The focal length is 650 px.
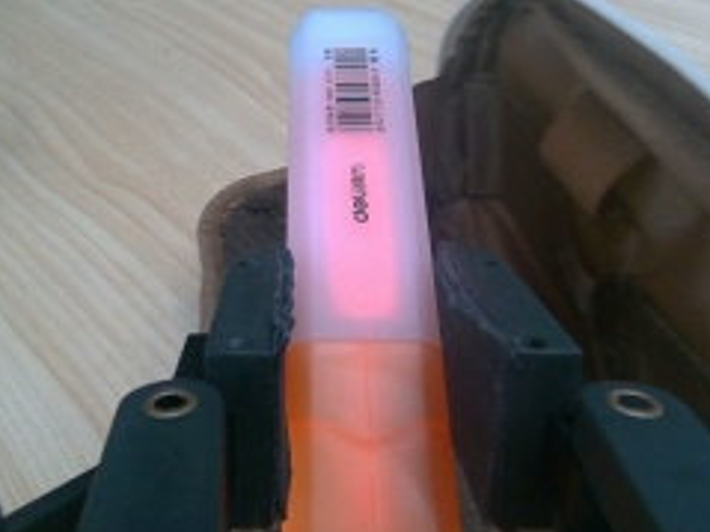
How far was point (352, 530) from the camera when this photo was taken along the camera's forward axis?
3.20 inches

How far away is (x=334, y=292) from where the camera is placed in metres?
0.10

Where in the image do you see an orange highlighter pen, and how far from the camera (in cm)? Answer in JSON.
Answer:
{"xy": [355, 230], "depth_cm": 10.9}

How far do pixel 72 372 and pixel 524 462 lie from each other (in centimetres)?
18.8

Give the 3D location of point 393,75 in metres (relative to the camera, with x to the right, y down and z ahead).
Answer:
(0.008, -0.042, 0.144)

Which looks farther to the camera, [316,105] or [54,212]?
[54,212]

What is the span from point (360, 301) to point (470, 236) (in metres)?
0.15

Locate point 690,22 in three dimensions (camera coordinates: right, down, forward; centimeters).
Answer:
(18.2, -13.3, 36.2)

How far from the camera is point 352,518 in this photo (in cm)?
8.2

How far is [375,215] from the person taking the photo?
112 mm

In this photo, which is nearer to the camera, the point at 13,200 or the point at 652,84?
the point at 652,84

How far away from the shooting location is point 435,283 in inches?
3.88

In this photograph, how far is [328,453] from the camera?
0.281ft

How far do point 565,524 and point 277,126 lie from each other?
0.877 feet

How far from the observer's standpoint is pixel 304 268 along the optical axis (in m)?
0.10

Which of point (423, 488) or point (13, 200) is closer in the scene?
point (423, 488)

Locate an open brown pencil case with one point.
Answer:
(628, 248)

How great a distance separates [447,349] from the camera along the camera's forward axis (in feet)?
0.30

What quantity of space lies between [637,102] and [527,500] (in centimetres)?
8.7
